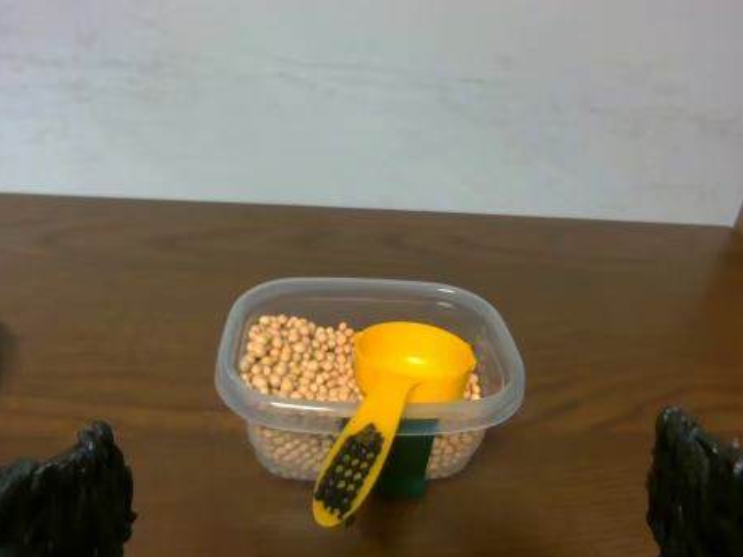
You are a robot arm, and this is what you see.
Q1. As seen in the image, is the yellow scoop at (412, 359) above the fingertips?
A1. Yes.

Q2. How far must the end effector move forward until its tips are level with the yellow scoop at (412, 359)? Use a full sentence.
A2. Only counting the approach direction, the yellow scoop at (412, 359) is forward of the fingertip plane by 186 mm.

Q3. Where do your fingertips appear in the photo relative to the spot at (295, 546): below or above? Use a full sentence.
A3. In the photo, the fingertips are above the spot at (295, 546).

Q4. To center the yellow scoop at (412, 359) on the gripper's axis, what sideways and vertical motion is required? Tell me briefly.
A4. Move the gripper 19 mm right and 91 mm down.

